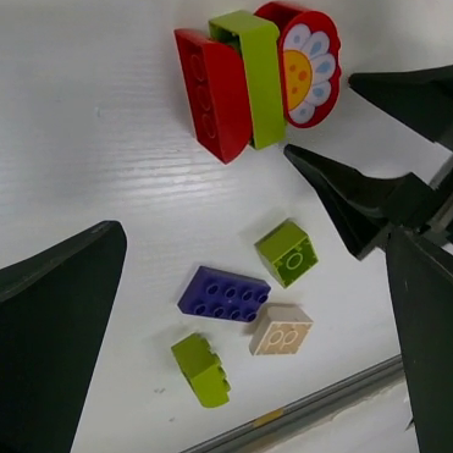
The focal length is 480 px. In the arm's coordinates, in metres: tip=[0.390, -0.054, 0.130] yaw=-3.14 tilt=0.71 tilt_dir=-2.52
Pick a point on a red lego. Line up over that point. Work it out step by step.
Red lego: at (213, 67)
Where the gripper would land: (120, 120)
Gap right in the picture ≈ 0.035 m
Gap up in the picture ≈ 0.028 m
Picture right, in the arm's axes = (cos(yaw), sin(yaw)) = (cos(-3.14), sin(-3.14)) = (-1.000, -0.002)
Picture up, in the arm's axes = (-sin(yaw), cos(yaw)) = (0.002, -1.000)
Move = gap right * picture right + gap up * picture up = 0.035 * (-1.000, -0.002) + 0.028 * (0.002, -1.000) = (-0.035, -0.028) m
Target = tip + move = (0.390, -0.054) + (-0.035, -0.028) = (0.355, -0.082) m
Distance to move = sqrt((-0.035)^2 + (-0.028)^2) = 0.045 m
Lined up before moving (within 0.02 m)? 0.045 >= 0.02, so no
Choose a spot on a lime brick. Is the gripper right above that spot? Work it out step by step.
Lime brick: at (199, 363)
Where the gripper would land: (120, 120)
Gap right in the picture ≈ 0.023 m
Gap up in the picture ≈ -0.170 m
Picture right, in the arm's axes = (cos(yaw), sin(yaw)) = (cos(-3.14), sin(-3.14)) = (-1.000, -0.002)
Picture up, in the arm's axes = (-sin(yaw), cos(yaw)) = (0.002, -1.000)
Move = gap right * picture right + gap up * picture up = 0.023 * (-1.000, -0.002) + (-0.170) * (0.002, -1.000) = (-0.023, 0.170) m
Target = tip + move = (0.390, -0.054) + (-0.023, 0.170) = (0.367, 0.116) m
Distance to move = sqrt((-0.023)^2 + 0.170^2) = 0.172 m
Lined up (within 0.02 m)? 0.172 >= 0.02, so no
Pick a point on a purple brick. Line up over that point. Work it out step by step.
Purple brick: at (217, 293)
Where the gripper would land: (120, 120)
Gap right in the picture ≈ 0.045 m
Gap up in the picture ≈ -0.129 m
Picture right, in the arm's axes = (cos(yaw), sin(yaw)) = (cos(-3.14), sin(-3.14)) = (-1.000, -0.002)
Picture up, in the arm's axes = (-sin(yaw), cos(yaw)) = (0.002, -1.000)
Move = gap right * picture right + gap up * picture up = 0.045 * (-1.000, -0.002) + (-0.129) * (0.002, -1.000) = (-0.045, 0.129) m
Target = tip + move = (0.390, -0.054) + (-0.045, 0.129) = (0.345, 0.075) m
Distance to move = sqrt((-0.045)^2 + 0.129^2) = 0.137 m
Lined up before moving (within 0.02 m)? 0.137 >= 0.02, so no
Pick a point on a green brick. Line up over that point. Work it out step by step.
Green brick: at (286, 250)
Where the gripper would land: (120, 120)
Gap right in the picture ≈ 0.091 m
Gap up in the picture ≈ -0.105 m
Picture right, in the arm's axes = (cos(yaw), sin(yaw)) = (cos(-3.14), sin(-3.14)) = (-1.000, -0.002)
Picture up, in the arm's axes = (-sin(yaw), cos(yaw)) = (0.002, -1.000)
Move = gap right * picture right + gap up * picture up = 0.091 * (-1.000, -0.002) + (-0.105) * (0.002, -1.000) = (-0.091, 0.105) m
Target = tip + move = (0.390, -0.054) + (-0.091, 0.105) = (0.299, 0.051) m
Distance to move = sqrt((-0.091)^2 + 0.105^2) = 0.139 m
Lined up before moving (within 0.02 m)? 0.139 >= 0.02, so no
